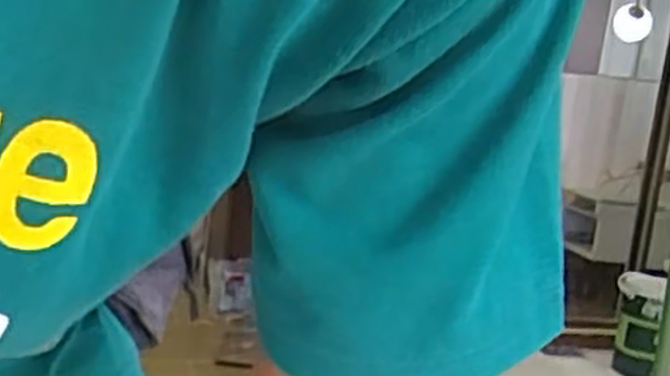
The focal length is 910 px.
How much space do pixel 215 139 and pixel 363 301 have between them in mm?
71

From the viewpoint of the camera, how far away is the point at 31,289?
0.310 metres

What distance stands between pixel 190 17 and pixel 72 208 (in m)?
0.070

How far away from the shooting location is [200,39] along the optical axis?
25.7cm

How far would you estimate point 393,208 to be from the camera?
0.295 m

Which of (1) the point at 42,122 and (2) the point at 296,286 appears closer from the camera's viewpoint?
(1) the point at 42,122

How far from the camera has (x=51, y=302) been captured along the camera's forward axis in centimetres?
32.1

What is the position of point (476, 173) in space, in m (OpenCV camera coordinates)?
(0.045, -0.005, 0.285)

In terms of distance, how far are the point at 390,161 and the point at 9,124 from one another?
11.0 cm

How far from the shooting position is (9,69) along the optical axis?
0.247 meters

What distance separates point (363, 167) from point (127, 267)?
91 millimetres

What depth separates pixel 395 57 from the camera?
261 millimetres

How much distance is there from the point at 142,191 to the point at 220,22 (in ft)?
0.243

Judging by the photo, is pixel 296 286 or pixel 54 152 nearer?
pixel 54 152

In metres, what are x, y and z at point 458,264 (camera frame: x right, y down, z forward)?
(0.040, 0.025, 0.295)

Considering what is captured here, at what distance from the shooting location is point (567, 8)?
11.05 inches

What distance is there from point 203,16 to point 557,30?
0.108m

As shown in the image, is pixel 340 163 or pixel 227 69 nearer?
pixel 227 69

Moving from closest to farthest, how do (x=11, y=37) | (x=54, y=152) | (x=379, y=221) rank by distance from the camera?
1. (x=11, y=37)
2. (x=54, y=152)
3. (x=379, y=221)

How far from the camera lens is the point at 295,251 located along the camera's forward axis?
0.298 meters

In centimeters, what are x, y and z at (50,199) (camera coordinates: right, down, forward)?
(-8.2, 0.4, 27.7)

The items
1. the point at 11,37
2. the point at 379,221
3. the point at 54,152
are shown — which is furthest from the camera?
the point at 379,221

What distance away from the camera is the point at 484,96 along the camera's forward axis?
0.283 metres
